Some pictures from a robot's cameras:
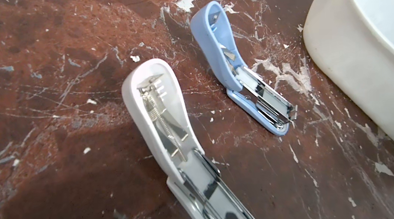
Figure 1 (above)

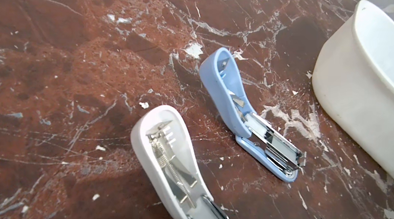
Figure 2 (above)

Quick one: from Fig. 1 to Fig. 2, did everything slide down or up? down
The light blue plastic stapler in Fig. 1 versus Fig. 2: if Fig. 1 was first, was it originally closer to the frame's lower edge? no
